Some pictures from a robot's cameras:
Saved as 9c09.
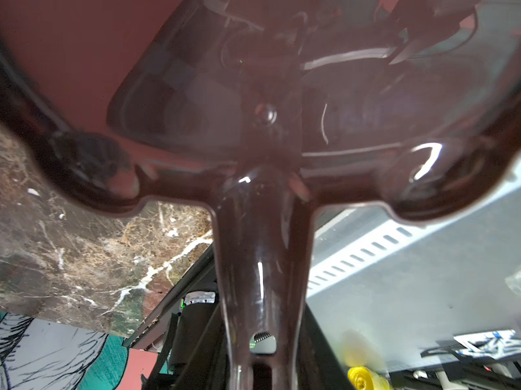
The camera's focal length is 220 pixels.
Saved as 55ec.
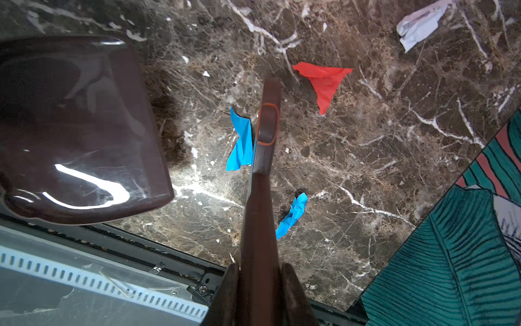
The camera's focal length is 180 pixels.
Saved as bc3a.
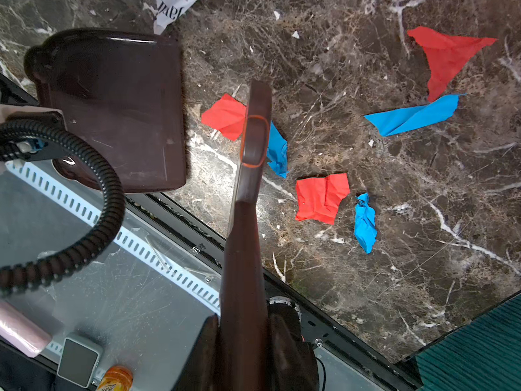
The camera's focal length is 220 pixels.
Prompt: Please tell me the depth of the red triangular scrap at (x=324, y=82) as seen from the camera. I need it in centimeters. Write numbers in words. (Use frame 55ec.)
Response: Twenty-five centimetres.

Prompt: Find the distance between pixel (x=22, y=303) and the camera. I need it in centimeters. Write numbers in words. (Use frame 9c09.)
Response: Thirty-one centimetres.

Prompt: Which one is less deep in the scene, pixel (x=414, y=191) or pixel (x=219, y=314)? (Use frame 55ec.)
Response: Pixel (x=219, y=314).

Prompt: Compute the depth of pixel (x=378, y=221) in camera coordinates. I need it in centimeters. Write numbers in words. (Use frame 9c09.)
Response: Sixteen centimetres.

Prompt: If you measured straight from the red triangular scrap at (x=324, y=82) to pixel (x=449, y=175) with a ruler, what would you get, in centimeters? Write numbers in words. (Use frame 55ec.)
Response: Thirty centimetres.

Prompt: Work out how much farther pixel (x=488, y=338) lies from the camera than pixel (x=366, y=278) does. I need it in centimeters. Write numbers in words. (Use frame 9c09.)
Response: Nine centimetres.

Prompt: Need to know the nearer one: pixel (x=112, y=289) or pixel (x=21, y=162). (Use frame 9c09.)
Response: Pixel (x=21, y=162).

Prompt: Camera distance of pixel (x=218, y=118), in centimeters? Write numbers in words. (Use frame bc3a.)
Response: Twenty-nine centimetres.

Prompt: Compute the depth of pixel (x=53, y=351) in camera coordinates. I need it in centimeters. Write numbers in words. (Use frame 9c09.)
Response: Thirty-nine centimetres.

